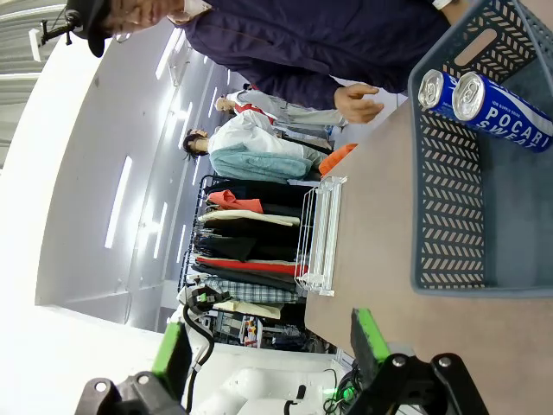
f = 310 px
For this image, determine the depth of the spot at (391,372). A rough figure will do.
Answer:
4 in
